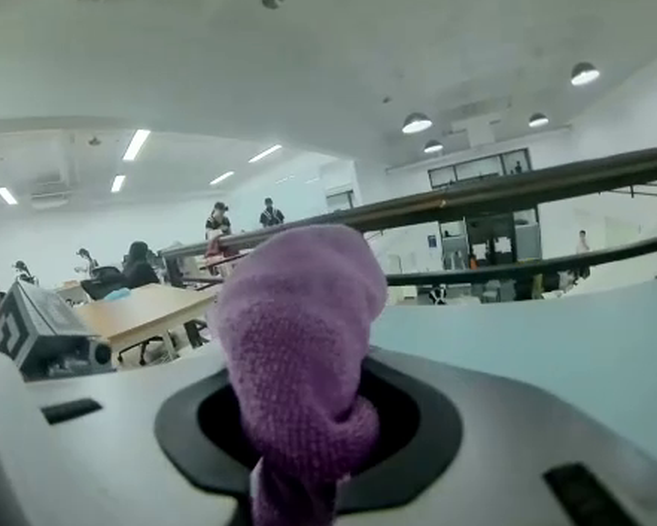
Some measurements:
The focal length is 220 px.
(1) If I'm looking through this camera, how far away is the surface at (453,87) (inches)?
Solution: 133.2 in, roughly.
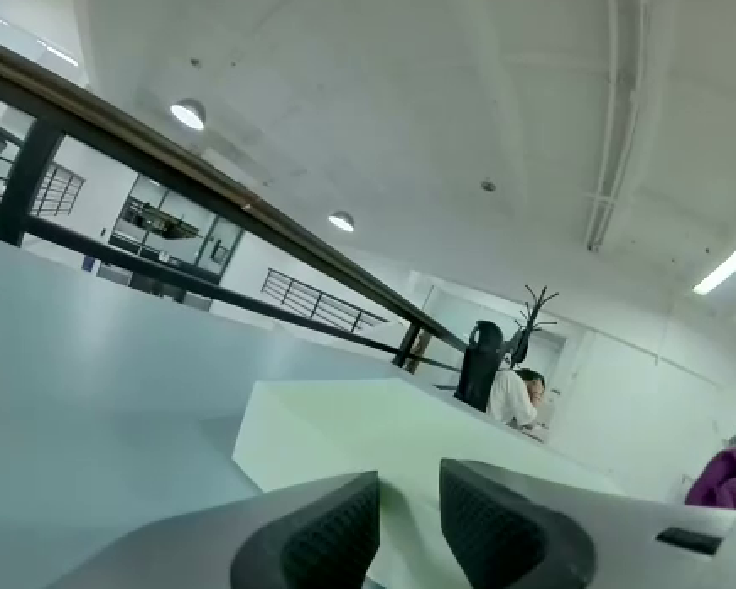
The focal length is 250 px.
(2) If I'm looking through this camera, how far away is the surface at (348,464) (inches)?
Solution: 4.7 in, roughly.
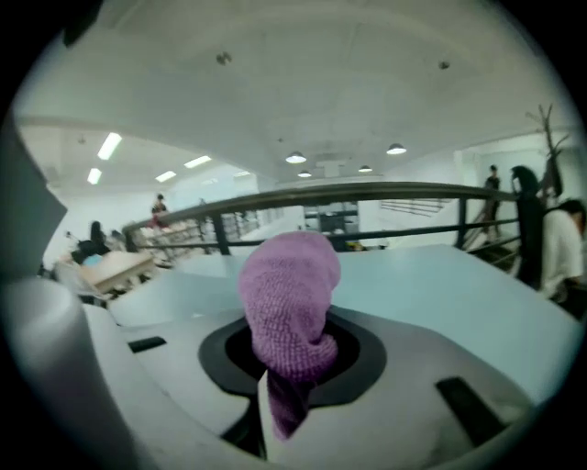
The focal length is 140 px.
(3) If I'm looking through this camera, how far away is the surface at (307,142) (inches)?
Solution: 171.0 in, roughly.
